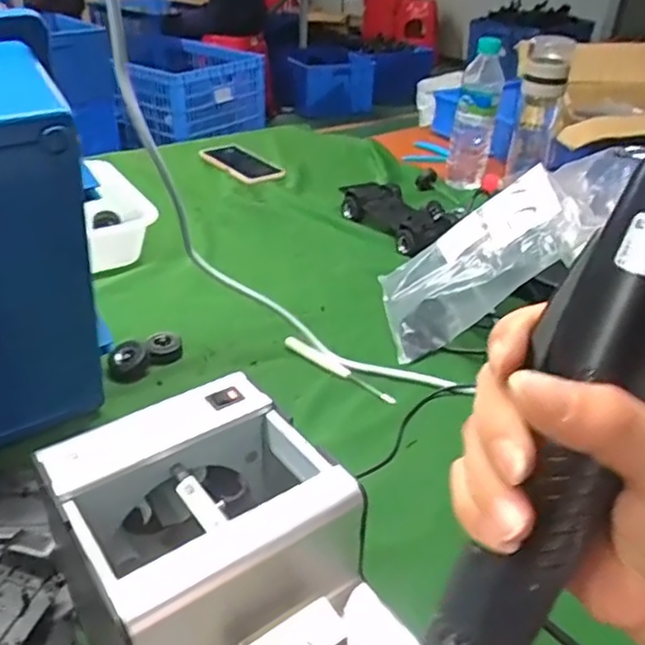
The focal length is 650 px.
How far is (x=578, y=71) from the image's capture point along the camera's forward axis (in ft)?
5.274

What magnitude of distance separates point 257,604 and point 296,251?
0.584m

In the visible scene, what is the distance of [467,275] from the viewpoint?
66.6 centimetres

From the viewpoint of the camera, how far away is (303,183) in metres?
1.095

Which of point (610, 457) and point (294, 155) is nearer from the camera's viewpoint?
point (610, 457)

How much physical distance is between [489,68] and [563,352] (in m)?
0.927

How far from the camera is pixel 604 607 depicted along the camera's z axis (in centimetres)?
22.0

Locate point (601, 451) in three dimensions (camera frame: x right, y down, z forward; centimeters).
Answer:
(7.8, 3.6, 18.1)

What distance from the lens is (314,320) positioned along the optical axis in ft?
2.391

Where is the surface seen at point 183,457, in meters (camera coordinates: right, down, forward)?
(-0.077, 0.074, 0.357)

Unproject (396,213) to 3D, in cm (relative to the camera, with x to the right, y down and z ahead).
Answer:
(10.4, -15.3, 91.1)

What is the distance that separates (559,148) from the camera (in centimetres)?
105.1

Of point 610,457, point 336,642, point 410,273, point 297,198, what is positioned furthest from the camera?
point 297,198

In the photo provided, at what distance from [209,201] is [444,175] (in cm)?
39.5

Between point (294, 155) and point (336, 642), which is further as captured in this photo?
point (294, 155)

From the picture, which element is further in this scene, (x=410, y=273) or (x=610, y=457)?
(x=410, y=273)

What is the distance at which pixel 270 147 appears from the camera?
1.192 m

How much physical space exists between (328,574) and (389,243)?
1.885 ft

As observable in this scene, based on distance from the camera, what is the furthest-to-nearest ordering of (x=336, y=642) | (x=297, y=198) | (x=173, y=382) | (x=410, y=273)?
(x=297, y=198), (x=410, y=273), (x=173, y=382), (x=336, y=642)

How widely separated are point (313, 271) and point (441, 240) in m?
0.174

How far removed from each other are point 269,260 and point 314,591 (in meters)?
0.553

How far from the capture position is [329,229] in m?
0.897

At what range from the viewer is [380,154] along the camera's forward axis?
1173 mm
